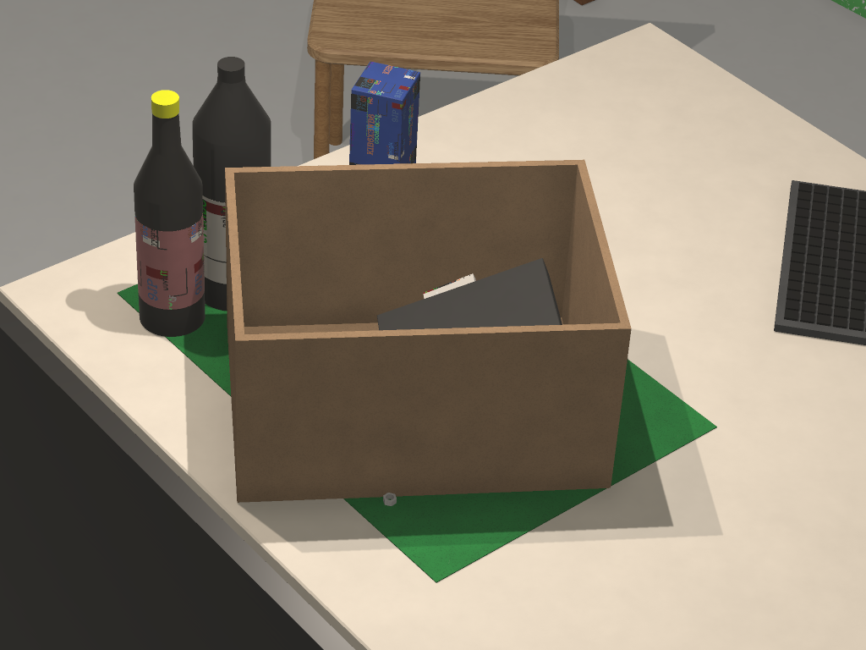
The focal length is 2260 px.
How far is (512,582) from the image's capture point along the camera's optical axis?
2308 millimetres

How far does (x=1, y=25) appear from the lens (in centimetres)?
478.0

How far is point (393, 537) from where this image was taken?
2350mm

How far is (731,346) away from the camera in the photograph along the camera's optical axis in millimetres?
2625

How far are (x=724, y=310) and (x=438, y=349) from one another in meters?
0.528

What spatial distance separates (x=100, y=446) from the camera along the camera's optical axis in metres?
1.994

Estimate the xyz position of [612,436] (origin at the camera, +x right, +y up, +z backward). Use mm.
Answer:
(189, -117, -2377)

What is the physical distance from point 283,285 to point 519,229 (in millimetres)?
276

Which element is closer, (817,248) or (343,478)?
(343,478)

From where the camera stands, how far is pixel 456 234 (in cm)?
255.2

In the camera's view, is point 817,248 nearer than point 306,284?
No

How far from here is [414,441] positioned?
2.352 metres

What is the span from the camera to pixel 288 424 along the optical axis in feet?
7.607

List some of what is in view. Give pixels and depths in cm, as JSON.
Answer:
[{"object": "bottle", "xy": [169, 228], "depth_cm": 249.3}]

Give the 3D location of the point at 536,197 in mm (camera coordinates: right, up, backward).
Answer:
(116, 143, -2532)

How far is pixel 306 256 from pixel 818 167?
2.467ft

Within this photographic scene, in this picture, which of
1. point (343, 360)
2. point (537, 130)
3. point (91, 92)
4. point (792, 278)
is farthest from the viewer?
point (91, 92)

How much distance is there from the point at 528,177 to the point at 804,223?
1.485ft
